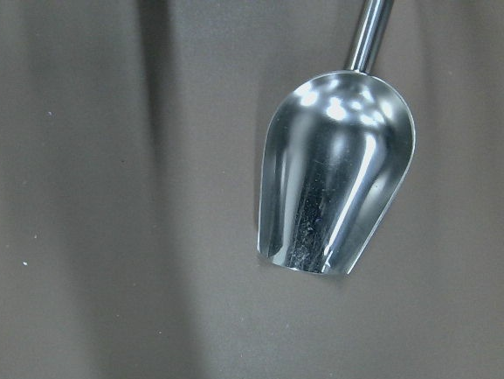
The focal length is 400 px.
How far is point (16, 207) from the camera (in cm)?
31.4
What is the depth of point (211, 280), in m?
0.32
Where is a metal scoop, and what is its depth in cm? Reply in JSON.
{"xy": [333, 174], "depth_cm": 28.1}
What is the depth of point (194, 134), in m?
0.31
